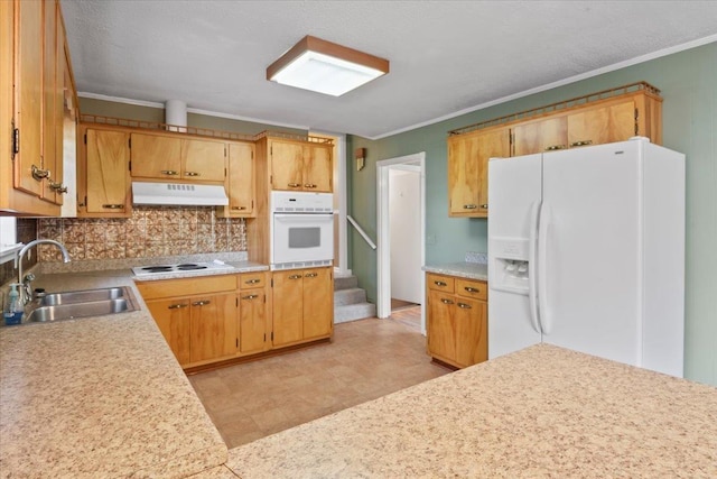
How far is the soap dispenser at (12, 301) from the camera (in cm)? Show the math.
Opposite edges: (13, 282), (13, 325)
Actual span: about 18.9 cm
Span in pixels = 325 - 282 = 43 px
Focal length: about 390 px
Depth = focal length * actual span / span in pixels = 390 * 18.9 / 43 = 171.4 cm
